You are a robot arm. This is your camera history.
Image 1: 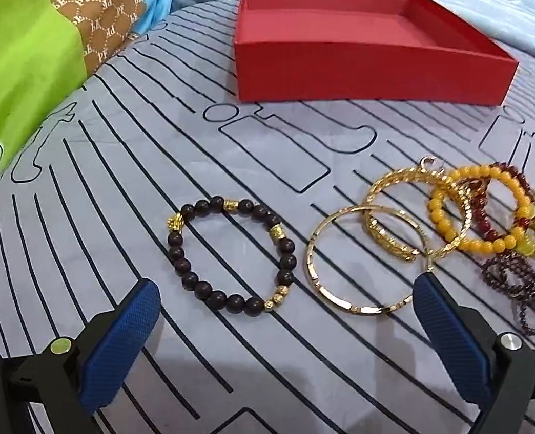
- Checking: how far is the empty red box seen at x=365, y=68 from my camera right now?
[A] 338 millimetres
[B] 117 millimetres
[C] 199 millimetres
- C
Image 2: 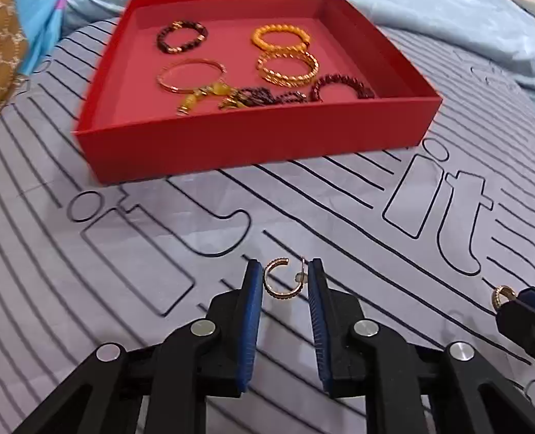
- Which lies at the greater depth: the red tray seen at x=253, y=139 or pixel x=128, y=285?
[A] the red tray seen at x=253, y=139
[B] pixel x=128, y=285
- A
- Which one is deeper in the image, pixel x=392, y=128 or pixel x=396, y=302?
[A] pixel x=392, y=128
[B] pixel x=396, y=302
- A
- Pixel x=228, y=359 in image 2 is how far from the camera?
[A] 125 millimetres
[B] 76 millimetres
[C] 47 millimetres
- B
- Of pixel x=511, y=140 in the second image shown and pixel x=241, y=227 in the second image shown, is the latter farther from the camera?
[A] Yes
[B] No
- B
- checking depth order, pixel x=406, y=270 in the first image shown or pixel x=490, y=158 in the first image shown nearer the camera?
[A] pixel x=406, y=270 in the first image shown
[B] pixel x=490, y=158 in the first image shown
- A
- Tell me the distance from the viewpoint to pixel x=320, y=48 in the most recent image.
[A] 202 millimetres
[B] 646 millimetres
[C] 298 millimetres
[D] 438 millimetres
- C
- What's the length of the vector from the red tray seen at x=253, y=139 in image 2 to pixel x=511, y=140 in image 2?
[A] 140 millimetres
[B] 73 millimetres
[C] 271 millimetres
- C
